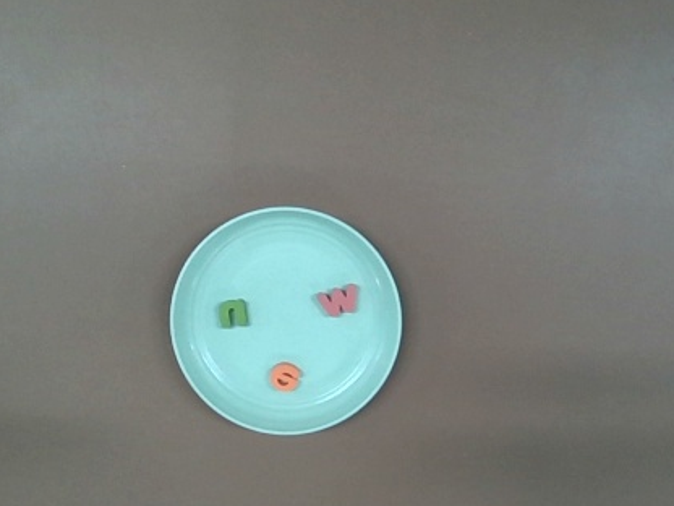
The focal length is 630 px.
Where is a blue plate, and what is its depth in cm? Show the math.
Pixel: (279, 347)
Edges: (170, 321), (400, 321)
Size in the image = 400 − 170 = 230 px
True size ≈ 19.8 cm
Distance = focal length × true size / size in the image = 630 × 19.8 / 230 = 54.2 cm
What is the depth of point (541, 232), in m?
0.551
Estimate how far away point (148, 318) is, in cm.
56.2
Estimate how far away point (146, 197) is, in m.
0.547
